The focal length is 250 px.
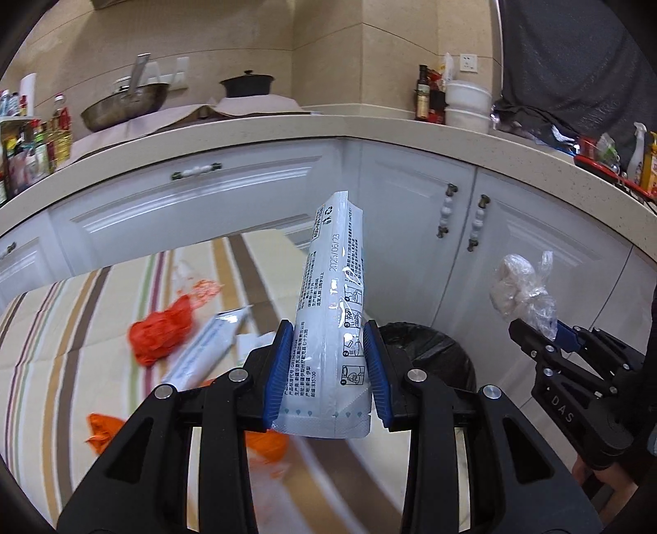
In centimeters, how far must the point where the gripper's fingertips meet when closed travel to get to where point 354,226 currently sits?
6.2

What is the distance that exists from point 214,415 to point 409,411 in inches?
2.17

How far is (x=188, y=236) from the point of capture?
1.793 ft

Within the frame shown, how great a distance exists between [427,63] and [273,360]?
3.933 ft

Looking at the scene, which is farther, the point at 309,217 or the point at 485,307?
the point at 309,217

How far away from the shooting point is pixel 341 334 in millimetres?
106

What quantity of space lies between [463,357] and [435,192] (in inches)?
14.95

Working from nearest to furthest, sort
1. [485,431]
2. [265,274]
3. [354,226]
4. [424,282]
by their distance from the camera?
[485,431] < [354,226] < [265,274] < [424,282]

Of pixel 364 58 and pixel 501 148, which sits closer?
pixel 501 148

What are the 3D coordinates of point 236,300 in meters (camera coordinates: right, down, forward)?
(-0.120, 0.044, 0.309)

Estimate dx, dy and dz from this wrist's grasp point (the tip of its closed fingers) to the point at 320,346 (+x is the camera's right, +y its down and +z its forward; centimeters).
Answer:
(-0.4, -0.1, -2.7)

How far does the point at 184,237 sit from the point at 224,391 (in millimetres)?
584

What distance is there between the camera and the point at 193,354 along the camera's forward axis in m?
0.205

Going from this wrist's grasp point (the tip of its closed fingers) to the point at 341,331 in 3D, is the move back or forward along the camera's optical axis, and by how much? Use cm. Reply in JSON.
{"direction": "back", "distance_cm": 2.3}

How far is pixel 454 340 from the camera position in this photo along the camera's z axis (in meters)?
0.576

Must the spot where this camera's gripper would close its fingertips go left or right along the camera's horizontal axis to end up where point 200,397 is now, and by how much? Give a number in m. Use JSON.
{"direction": "left", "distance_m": 0.042}

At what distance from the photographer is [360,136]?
601 millimetres

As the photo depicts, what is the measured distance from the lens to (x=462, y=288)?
0.522m

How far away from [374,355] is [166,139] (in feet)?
1.816

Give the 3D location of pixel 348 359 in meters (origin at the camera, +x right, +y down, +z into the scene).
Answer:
(0.008, 0.039, 0.102)

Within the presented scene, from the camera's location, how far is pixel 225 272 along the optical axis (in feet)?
1.191

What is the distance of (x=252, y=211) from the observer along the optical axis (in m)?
0.626

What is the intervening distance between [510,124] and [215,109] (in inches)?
37.68

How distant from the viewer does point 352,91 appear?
71.7 centimetres

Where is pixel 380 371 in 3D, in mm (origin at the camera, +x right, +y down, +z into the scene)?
(17, 36, 81)

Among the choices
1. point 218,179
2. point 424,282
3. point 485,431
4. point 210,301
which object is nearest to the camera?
point 485,431

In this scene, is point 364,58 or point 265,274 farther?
point 364,58
